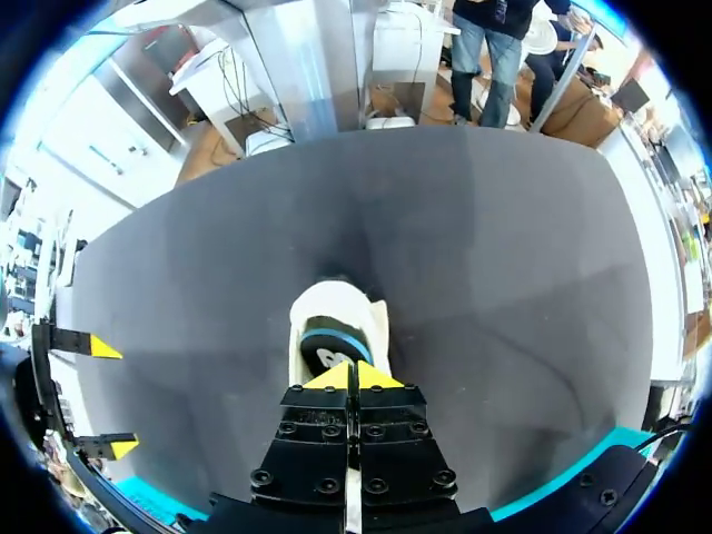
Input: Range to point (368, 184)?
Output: It's roughly 0.297 metres from the lens.
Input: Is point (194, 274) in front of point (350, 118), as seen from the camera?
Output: yes
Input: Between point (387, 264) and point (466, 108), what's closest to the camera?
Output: Point (387, 264) is in front.
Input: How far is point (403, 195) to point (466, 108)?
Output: Looks like 1.334 metres.
